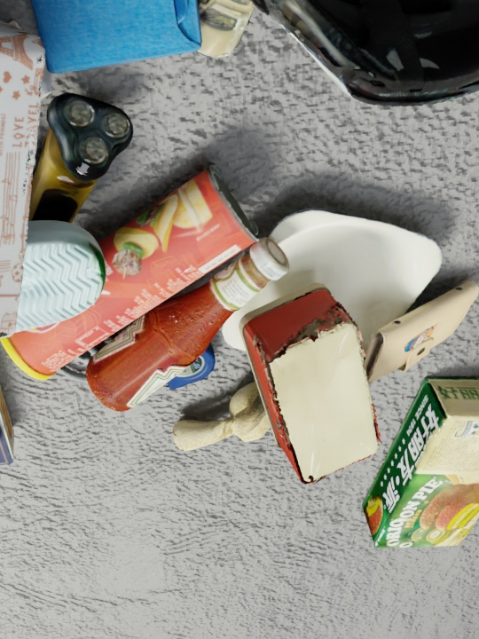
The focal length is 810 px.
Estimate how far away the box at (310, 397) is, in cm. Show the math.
Edge pixels: (286, 299), (346, 467)
Actual span ≈ 15.3 cm
Apparent span = √((346 - 286)² + (467 - 299)²) = 178 px
Distance from the camera = focal length × actual span / apparent span = 810 × 15.3 / 178 = 69.6 cm
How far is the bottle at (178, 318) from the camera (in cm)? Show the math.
Edge pixels: (92, 392), (288, 261)
Actual span ≈ 19.8 cm
Apparent span = √((288 - 92)² + (392 - 261)²) = 236 px
Distance from the camera = focal length × actual span / apparent span = 810 × 19.8 / 236 = 68.0 cm
